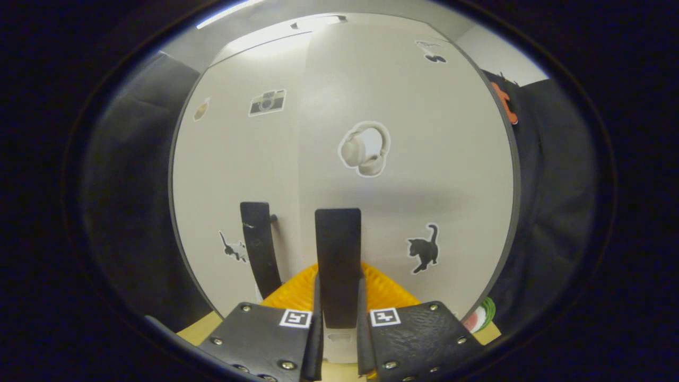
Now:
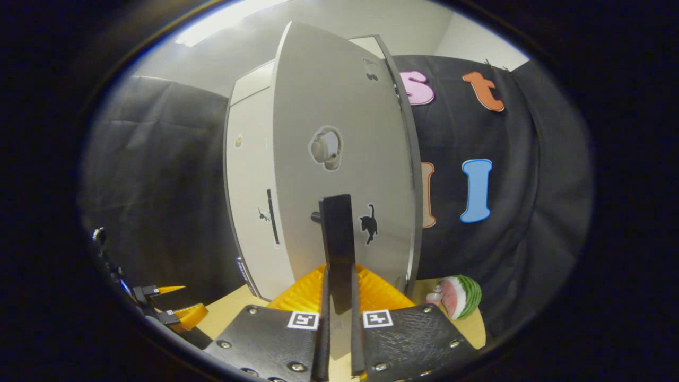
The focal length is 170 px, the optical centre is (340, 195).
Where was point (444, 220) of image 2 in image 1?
hidden
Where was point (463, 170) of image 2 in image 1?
hidden
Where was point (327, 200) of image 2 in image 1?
moved
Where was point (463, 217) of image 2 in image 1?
hidden
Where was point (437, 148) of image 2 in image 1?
hidden
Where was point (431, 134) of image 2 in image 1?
hidden
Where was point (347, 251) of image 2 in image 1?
moved
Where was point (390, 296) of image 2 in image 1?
on the gripper
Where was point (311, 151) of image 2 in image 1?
moved
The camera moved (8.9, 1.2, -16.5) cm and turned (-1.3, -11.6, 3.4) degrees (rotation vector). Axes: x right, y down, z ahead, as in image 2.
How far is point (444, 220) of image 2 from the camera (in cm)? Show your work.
In image 1: hidden, so can't triangulate
Depth by eye ~ 54.3 cm
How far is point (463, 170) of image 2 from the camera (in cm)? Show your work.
In image 1: hidden, so can't triangulate
Depth by eye ~ 47.5 cm
